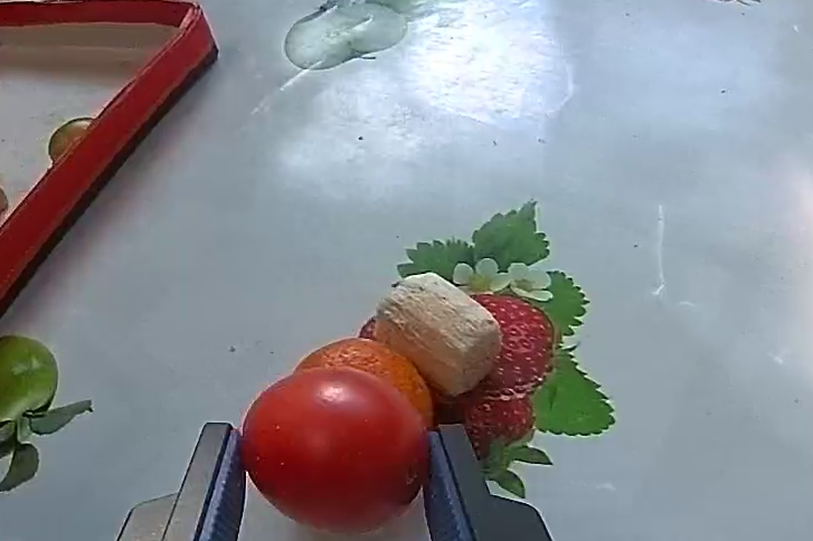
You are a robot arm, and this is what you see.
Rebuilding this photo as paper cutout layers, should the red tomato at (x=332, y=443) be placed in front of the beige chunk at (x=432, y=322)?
Yes.
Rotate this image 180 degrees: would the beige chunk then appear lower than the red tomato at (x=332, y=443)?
Yes.
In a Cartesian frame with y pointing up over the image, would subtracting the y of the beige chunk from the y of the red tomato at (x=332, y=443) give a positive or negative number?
Negative.
